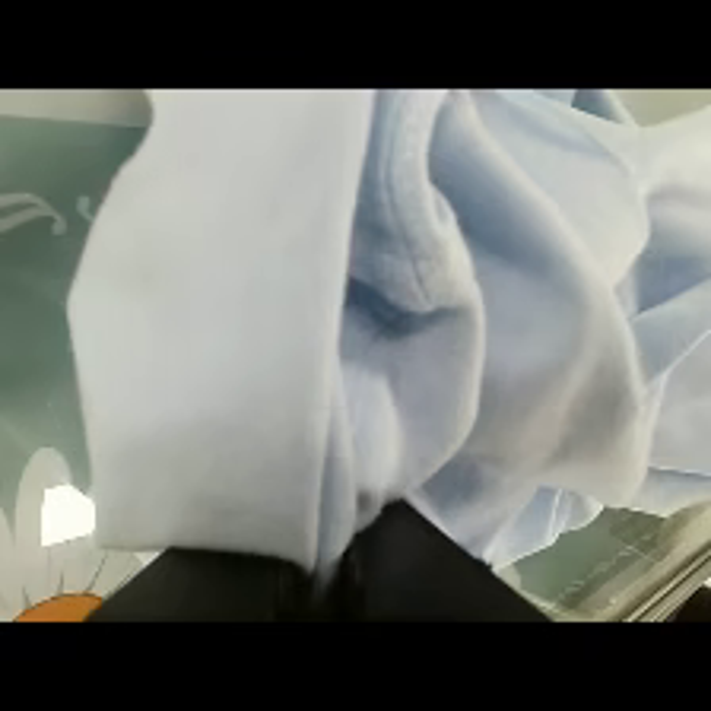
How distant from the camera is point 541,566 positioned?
1.331 feet

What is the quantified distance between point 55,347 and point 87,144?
4.5 centimetres

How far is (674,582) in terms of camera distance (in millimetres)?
607

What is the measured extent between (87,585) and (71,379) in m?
0.06

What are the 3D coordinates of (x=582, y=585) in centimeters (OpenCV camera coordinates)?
(15.2, 13.2, 46.1)

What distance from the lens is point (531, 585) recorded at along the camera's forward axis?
405mm

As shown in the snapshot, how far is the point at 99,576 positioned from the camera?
0.662ft

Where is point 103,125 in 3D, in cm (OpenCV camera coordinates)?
(-4.9, -5.2, 16.3)

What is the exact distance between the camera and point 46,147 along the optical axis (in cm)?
15.6

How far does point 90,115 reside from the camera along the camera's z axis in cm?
16.0

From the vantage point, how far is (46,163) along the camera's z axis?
0.514 feet

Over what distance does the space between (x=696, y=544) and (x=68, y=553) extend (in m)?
0.57

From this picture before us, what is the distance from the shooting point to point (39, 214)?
0.523ft

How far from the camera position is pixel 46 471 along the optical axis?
0.18 m

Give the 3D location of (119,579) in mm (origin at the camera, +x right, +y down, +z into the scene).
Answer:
(-57, 57, 206)
